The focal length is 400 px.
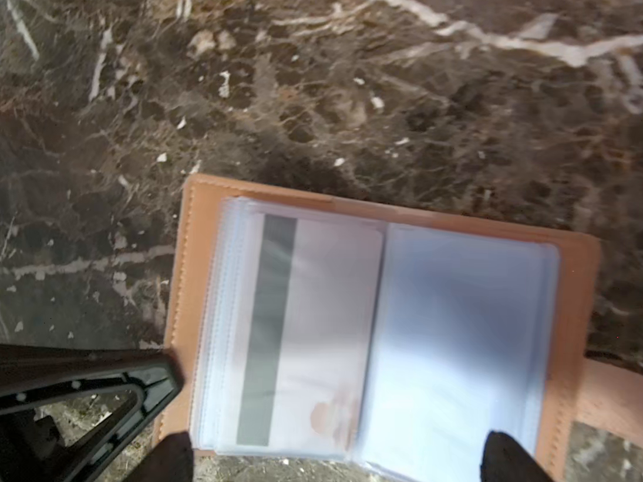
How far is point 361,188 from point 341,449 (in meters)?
0.102

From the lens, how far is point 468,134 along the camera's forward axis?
0.156 metres

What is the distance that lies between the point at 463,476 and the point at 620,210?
0.352 ft

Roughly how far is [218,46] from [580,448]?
0.742ft

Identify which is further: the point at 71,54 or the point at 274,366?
the point at 71,54

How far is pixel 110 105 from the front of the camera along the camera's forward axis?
0.744ft

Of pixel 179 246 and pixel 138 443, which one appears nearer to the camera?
pixel 179 246

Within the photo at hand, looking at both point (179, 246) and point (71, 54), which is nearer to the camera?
point (179, 246)

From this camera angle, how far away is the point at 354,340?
0.528 feet

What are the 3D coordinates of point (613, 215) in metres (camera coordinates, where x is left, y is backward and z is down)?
(-0.105, -0.138, -0.009)

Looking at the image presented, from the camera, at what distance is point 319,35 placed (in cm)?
17.9

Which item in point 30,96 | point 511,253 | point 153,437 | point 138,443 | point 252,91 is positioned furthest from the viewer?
point 30,96

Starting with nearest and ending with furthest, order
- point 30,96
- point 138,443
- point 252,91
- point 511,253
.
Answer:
point 511,253, point 252,91, point 138,443, point 30,96

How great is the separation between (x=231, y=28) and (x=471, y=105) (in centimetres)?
12.3

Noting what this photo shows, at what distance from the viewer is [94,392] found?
144mm

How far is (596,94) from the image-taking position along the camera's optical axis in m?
0.139

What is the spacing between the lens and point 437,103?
6.30 inches

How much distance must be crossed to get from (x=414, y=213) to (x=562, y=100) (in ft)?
0.219

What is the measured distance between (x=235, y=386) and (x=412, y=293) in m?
0.078

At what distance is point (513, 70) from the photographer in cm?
14.9

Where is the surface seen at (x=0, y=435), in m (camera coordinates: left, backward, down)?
(0.112, -0.143, 0.063)

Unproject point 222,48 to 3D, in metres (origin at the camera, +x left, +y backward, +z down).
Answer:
(0.049, -0.198, -0.091)

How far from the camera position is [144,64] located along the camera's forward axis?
8.56 inches
